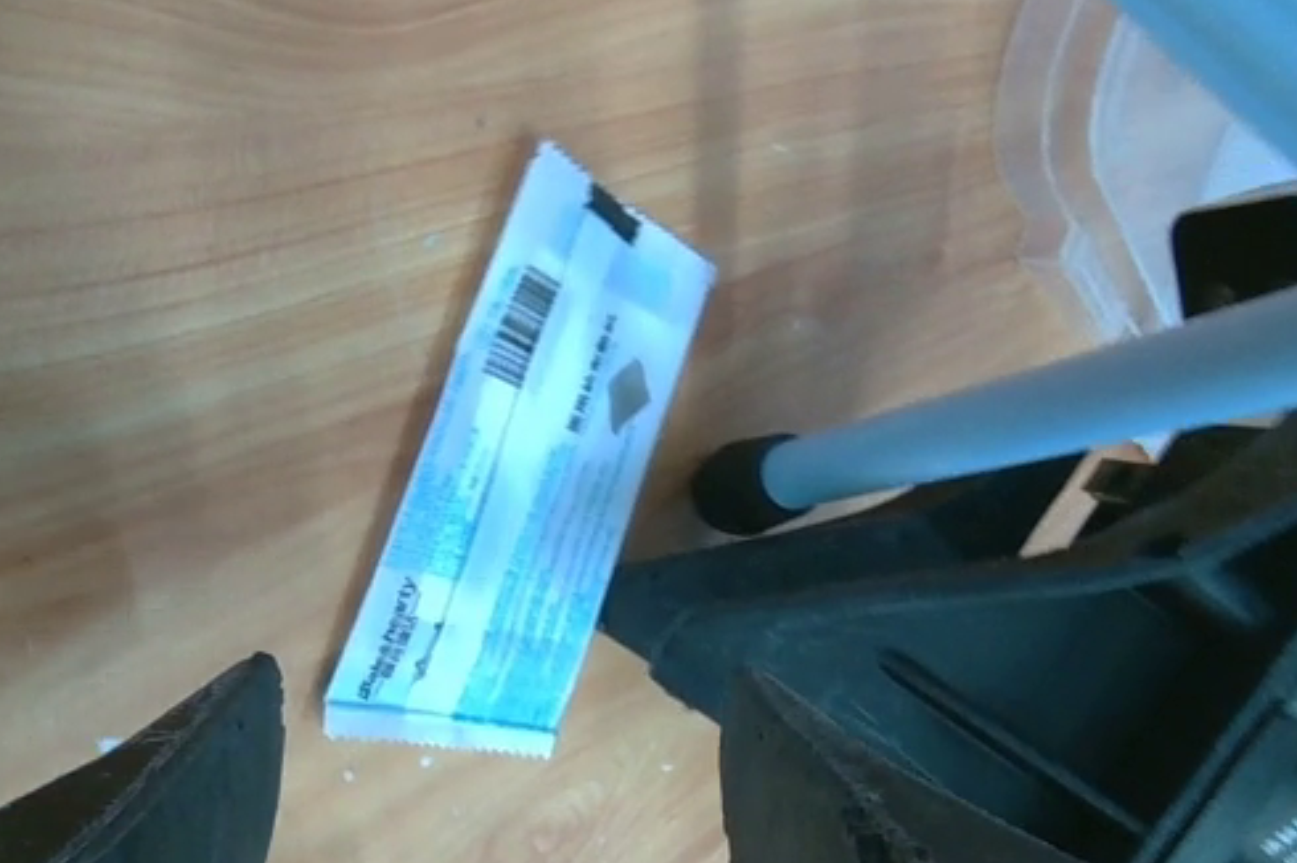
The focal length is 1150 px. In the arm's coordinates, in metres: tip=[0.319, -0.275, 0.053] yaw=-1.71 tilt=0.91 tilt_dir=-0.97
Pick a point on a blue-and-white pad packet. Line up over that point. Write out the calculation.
Blue-and-white pad packet: pixel (475, 626)
Going straight down, the gripper lands at: (302, 599)
Offset right in the image ≈ 0.036 m
Offset up in the image ≈ -0.013 m
Image right, in the arm's axes = (cos(yaw), sin(yaw)) = (cos(-1.71), sin(-1.71)) = (-0.139, -0.990)
Image up, in the arm's axes = (-sin(yaw), cos(yaw)) = (0.990, -0.139)
Move = offset right * image right + offset up * image up = 0.036 * (-0.139, -0.990) + (-0.013) * (0.990, -0.139) = (-0.018, -0.034) m
Target = tip + move = (0.319, -0.275) + (-0.018, -0.034) = (0.301, -0.309) m
Length of the move = sqrt((-0.018)^2 + (-0.034)^2) = 0.038 m
Lined up before moving (within 0.02 m)? 0.038 >= 0.02, so no
